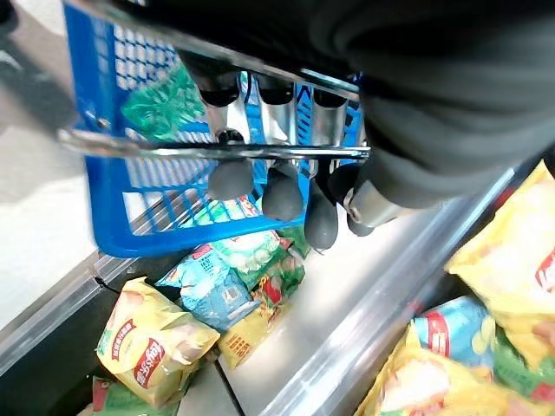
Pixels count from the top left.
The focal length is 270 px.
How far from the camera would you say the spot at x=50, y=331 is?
0.53m

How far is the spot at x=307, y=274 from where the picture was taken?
0.73m

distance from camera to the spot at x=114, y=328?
0.54m

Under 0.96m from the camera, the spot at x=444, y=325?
yes

